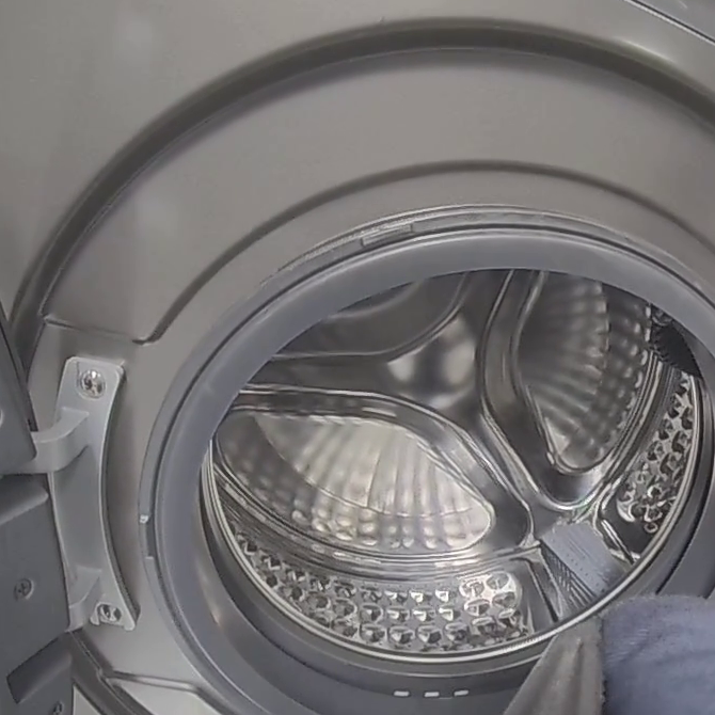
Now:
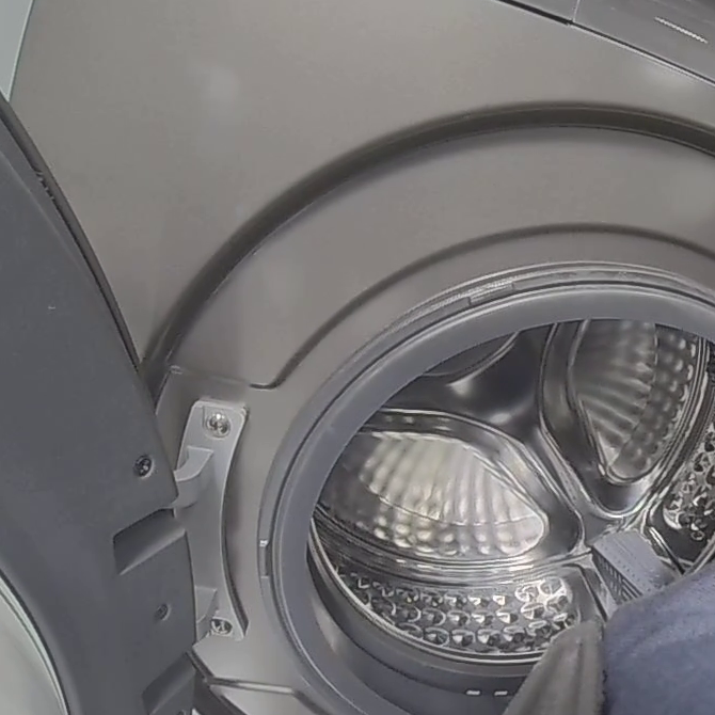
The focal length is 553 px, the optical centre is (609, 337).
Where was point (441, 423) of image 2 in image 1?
[382, 406]
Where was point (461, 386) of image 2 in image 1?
[399, 367]
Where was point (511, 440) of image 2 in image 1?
[454, 427]
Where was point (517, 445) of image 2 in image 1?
[460, 432]
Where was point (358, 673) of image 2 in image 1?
[261, 670]
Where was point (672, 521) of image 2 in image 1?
[625, 513]
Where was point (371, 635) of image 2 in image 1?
[286, 630]
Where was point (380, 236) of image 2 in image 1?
[268, 169]
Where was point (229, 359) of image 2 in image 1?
[108, 309]
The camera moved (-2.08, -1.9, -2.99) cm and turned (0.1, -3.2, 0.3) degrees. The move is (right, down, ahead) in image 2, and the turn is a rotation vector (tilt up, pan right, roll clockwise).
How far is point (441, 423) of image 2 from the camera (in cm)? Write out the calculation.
In image 1: (382, 406)
Lens distortion: too large to triangulate
Depth ~ 54.9 cm
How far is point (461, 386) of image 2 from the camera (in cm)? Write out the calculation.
In image 1: (399, 367)
Lens distortion: too large to triangulate
Depth ~ 54.3 cm
